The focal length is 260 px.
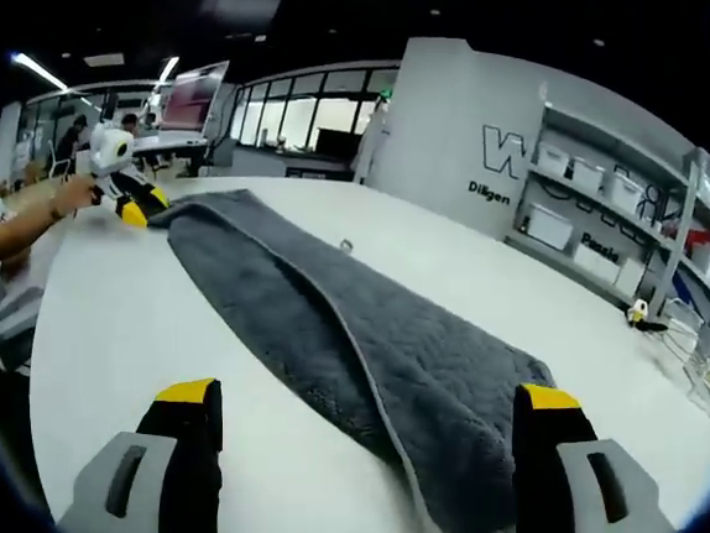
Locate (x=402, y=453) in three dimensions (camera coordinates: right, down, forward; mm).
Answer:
(26, 107, 120)

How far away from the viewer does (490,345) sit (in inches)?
10.35

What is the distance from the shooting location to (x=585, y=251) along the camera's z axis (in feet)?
4.912

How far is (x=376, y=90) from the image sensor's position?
3.479 metres

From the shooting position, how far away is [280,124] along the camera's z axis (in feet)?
16.417

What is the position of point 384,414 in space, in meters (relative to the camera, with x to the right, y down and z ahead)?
(0.017, 0.092, 0.143)

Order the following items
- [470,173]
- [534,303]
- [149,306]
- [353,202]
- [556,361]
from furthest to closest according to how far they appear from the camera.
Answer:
[470,173] > [353,202] > [534,303] > [556,361] > [149,306]

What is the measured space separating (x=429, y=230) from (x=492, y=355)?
528 mm

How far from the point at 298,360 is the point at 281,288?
97 mm

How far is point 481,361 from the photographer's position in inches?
9.07

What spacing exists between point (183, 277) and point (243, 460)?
8.54 inches

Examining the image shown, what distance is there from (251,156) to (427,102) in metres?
2.034

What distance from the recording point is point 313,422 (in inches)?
5.88

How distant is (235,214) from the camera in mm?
433

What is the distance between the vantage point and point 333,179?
286.4 cm

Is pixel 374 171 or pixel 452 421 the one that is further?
pixel 374 171

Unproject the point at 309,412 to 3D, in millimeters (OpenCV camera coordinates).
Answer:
(-31, 99, 156)

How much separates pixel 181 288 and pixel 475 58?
3.272 m

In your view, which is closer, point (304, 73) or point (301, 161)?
point (301, 161)

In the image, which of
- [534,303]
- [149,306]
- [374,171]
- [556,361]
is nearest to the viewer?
[149,306]

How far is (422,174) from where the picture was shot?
2717 millimetres

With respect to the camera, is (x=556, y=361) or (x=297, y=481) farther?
(x=556, y=361)

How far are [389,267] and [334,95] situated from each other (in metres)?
4.754
